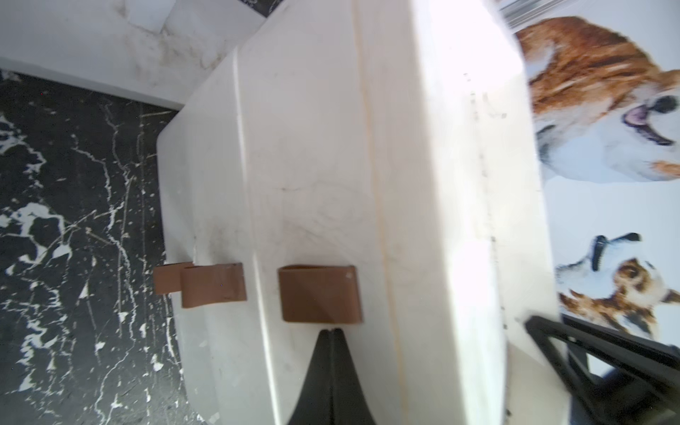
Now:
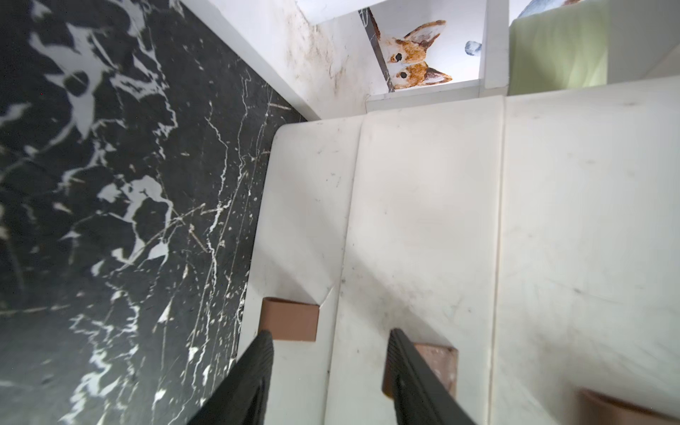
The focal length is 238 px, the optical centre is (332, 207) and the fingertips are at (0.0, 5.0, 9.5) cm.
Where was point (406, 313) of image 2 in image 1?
[221, 247]
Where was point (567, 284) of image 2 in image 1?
[278, 186]
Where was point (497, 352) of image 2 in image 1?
[258, 256]
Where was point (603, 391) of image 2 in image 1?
[302, 262]
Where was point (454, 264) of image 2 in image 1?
[231, 198]
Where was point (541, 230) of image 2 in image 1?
[263, 147]
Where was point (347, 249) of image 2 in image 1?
[193, 213]
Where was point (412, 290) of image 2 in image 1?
[220, 228]
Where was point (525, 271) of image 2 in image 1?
[260, 186]
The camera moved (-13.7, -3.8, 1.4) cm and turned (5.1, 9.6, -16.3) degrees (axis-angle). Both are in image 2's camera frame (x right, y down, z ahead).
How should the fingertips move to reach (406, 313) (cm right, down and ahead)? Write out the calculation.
Same point in image 1: (221, 247)
Lens distortion: small
With the camera's turn undone = (221, 247) rotated by (-5.1, -9.6, 16.3) degrees = (155, 231)
Parallax in x = 155 - 406 = -251 px
Pixels from centre = 155 - 332 = -177 px
Depth = (focal length * move right - pixels from centre * move ahead) / parallax = (238 * (-13.7) - (-177) * 1.4) / (-251) = (-3260.6 - (-247.8)) / (-251) = -3012.8 / (-251) = 12.0 cm
Right of the camera ≈ 3.7 cm
Down from the camera ≈ 5.0 cm
Offset = (right, down, depth) - fingertips = (3.7, 5.0, 12.0) - (0.0, 5.0, 9.5) = (3.7, 0.0, 2.5) cm
Would the fingertips close on that exact spot? no
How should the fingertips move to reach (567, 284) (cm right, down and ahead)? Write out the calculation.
Same point in image 1: (278, 186)
Lens distortion: small
With the camera's turn undone = (278, 186) rotated by (-5.1, -9.6, 16.3) degrees = (241, 186)
Parallax in x = 241 - 567 = -326 px
Pixels from centre = 241 - 332 = -91 px
Depth = (focal length * move right - pixels from centre * move ahead) / parallax = (238 * (-13.7) - (-91) * 1.4) / (-326) = (-3260.6 - (-127.4)) / (-326) = -3133.2 / (-326) = 9.6 cm
Right of the camera ≈ 9.5 cm
Down from the camera ≈ 2.9 cm
Offset = (right, down, depth) - fingertips = (9.5, 2.9, 9.6) - (0.0, 5.0, 9.5) = (9.5, -2.1, 0.1) cm
Would the fingertips close on that exact spot? no
